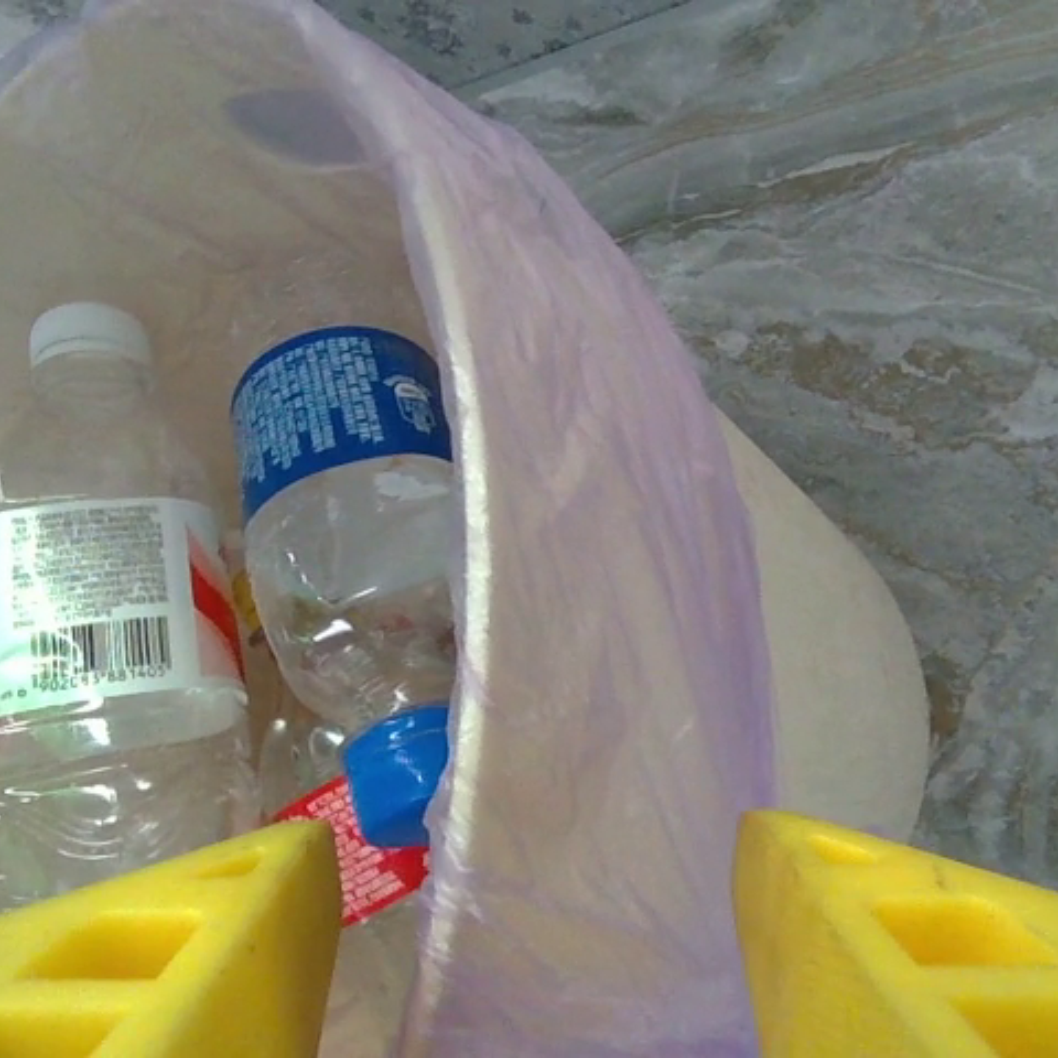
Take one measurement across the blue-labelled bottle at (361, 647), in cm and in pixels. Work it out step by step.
Physical size ~ 11.6 cm
Edges: (331, 330), (380, 843)
Size in pixels = sqrt((380 - 331)**2 + (843 - 330)**2) = 515 px
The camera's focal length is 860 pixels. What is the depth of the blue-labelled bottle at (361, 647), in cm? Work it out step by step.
Depth = focal length * physical size / size in pixels = 860 * 11.6 / 515 = 19.4 cm
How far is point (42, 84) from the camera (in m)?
0.18
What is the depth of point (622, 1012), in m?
0.09
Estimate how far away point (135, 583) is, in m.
0.20
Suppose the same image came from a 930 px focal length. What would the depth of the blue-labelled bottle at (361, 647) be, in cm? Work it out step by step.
Depth = focal length * physical size / size in pixels = 930 * 11.6 / 515 = 20.9 cm
